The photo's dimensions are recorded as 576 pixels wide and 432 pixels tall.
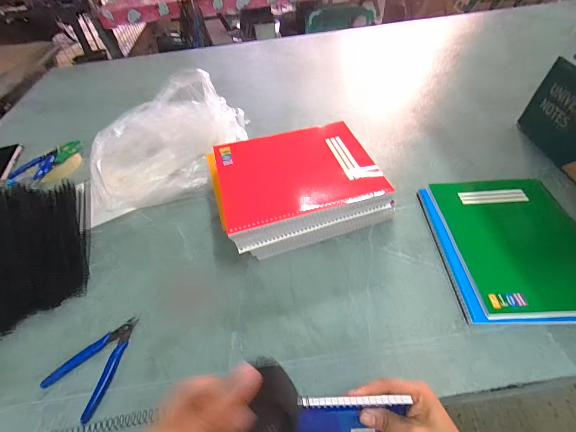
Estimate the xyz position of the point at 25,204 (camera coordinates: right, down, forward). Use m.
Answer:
(-0.482, -0.021, 0.506)

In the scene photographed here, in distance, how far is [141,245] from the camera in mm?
494

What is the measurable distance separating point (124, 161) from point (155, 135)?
9.1 cm

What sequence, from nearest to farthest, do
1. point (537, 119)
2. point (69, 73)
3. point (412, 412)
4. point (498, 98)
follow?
point (412, 412), point (537, 119), point (498, 98), point (69, 73)

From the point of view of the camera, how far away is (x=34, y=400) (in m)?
0.352

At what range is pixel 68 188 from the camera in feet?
1.956

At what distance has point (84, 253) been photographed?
0.493 m

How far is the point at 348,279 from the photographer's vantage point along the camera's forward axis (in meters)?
0.422

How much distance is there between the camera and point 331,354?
0.362 meters

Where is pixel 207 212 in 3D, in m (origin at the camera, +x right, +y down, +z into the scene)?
(-0.157, -0.006, 0.538)

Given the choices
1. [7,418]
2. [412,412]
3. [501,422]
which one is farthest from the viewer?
[501,422]

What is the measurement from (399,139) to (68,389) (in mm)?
736

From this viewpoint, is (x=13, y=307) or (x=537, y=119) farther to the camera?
(x=537, y=119)

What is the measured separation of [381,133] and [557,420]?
1.203 m

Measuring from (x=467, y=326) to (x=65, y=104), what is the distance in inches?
56.86

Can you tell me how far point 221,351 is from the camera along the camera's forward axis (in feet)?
1.215

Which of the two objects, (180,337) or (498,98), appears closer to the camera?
(180,337)

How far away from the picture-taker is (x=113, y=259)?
18.90 inches

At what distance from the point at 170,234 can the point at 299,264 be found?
25.0 centimetres

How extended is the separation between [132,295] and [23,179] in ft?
1.538

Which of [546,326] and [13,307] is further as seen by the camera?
[13,307]

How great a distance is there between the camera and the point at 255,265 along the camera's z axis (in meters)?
0.449

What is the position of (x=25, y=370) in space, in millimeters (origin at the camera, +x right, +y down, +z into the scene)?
(-363, 213, 380)
